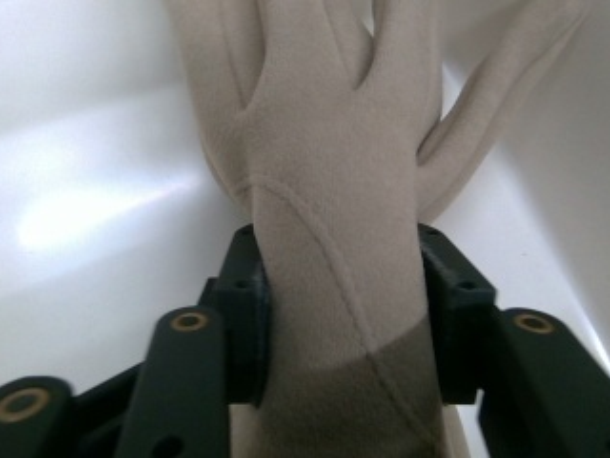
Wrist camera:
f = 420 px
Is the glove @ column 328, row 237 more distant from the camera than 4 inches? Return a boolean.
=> False
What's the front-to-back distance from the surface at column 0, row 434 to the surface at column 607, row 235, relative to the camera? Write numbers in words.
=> Five inches
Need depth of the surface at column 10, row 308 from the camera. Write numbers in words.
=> Five inches
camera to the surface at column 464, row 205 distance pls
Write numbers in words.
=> Seven inches
